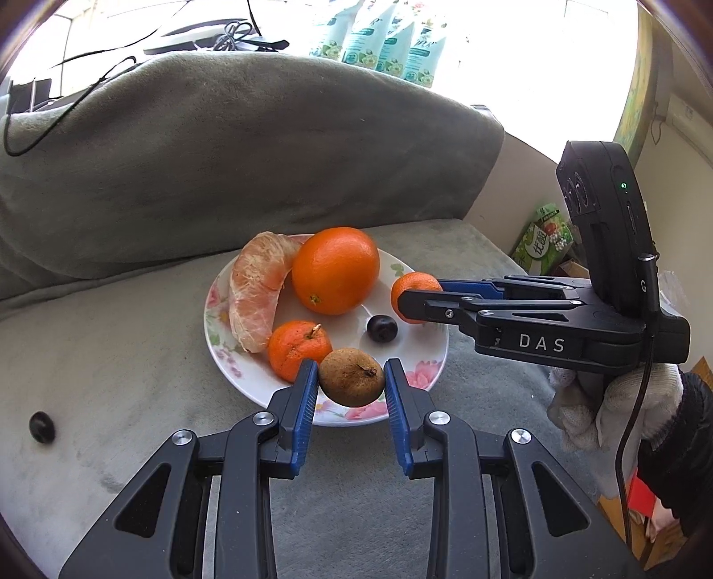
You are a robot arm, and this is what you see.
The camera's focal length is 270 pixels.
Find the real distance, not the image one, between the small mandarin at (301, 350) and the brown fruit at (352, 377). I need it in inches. about 2.2 in
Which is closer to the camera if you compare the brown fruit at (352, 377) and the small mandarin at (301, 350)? the brown fruit
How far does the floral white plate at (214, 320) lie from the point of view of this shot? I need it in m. about 0.165 m
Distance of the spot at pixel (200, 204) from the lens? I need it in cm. about 20.6 cm
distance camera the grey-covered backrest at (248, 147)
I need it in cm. about 19.3 cm
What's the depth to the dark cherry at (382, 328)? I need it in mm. about 203 mm
